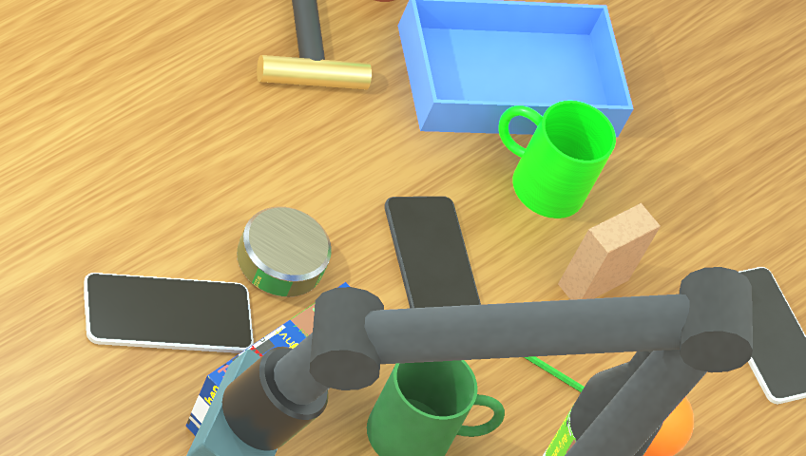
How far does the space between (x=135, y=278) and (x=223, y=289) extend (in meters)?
0.084

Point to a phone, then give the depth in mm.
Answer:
(167,313), 2974 mm

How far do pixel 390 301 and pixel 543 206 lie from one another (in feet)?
0.665

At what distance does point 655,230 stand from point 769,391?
0.195 metres

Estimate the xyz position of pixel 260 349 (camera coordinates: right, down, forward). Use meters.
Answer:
(-0.127, 0.108, 2.883)

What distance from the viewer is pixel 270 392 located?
8.071 feet

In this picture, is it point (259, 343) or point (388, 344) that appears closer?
point (388, 344)

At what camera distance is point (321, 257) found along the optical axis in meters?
3.026

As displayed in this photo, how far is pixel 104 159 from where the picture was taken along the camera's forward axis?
120.71 inches

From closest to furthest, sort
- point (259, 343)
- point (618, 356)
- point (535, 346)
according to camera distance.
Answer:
point (535, 346)
point (259, 343)
point (618, 356)

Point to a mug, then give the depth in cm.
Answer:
(559,156), 310.7 cm

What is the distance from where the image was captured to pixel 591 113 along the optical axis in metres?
3.155

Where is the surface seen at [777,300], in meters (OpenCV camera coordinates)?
(0.369, 0.072, 3.187)

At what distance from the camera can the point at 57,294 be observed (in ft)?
9.715

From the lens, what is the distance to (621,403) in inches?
97.13

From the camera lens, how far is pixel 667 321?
237.1 centimetres

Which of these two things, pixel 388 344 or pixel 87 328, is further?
pixel 87 328

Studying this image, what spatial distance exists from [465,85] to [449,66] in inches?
1.05

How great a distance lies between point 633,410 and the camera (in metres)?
2.456
